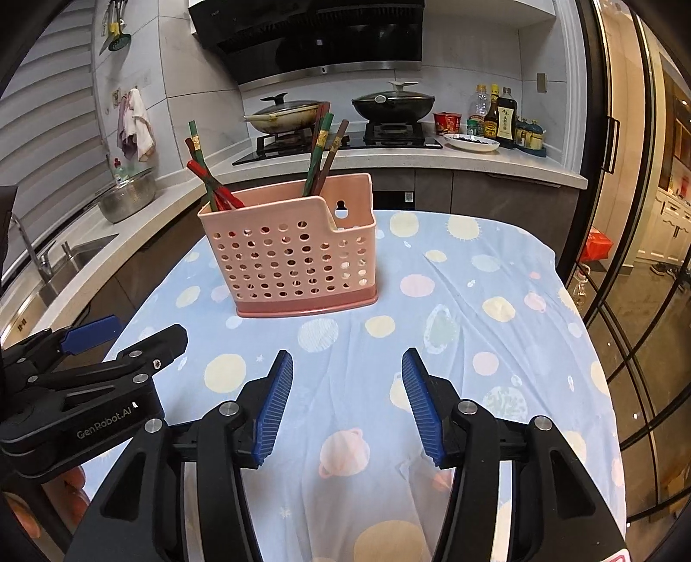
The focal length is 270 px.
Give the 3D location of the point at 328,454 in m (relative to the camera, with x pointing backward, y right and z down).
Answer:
(-0.195, -0.015, 0.138)

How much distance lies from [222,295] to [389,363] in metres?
0.258

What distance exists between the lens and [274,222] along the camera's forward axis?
0.247m

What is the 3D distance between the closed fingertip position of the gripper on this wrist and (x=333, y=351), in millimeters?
154

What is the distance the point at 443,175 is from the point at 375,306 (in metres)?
0.598

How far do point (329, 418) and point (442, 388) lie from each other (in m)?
0.163

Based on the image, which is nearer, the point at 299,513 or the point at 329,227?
the point at 299,513

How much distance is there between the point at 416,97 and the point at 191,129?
81.8 cm

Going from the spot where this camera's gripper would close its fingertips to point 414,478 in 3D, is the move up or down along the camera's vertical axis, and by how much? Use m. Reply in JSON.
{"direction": "down", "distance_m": 0.114}

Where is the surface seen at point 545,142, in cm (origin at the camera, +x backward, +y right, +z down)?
(-77.8, 85.1, -63.6)

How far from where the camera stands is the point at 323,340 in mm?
291

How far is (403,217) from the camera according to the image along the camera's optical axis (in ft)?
1.491

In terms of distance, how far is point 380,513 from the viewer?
0.497 feet

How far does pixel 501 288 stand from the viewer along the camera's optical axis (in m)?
0.329

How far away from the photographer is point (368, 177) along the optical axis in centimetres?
27.6

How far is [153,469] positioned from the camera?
4.5 centimetres

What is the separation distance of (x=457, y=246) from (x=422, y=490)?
0.362 m

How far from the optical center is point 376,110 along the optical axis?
2.561ft

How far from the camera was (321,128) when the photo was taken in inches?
9.55

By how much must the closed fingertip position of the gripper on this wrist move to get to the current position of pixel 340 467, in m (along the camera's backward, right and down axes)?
(-0.056, -0.007, 0.109)

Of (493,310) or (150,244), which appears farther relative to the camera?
(150,244)

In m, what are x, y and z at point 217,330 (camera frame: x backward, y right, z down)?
(-0.313, -0.166, 0.052)

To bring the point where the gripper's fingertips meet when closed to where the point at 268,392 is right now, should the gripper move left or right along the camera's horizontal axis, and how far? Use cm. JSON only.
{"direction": "left", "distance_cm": 2.8}

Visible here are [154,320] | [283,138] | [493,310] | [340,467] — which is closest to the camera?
[340,467]

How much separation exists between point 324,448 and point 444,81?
1.415m

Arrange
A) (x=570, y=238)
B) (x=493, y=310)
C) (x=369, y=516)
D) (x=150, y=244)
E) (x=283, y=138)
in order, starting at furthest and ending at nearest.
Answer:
(x=283, y=138), (x=570, y=238), (x=150, y=244), (x=493, y=310), (x=369, y=516)

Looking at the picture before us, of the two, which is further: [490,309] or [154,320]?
[154,320]
